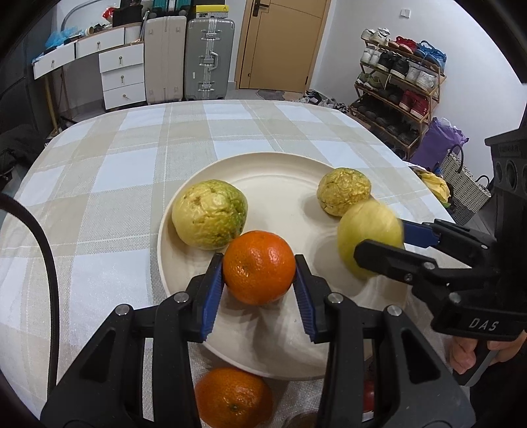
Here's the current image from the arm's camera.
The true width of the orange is 3.9 centimeters.
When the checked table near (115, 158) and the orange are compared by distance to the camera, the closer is the orange.
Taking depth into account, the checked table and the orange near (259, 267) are 22.5 centimeters apart.
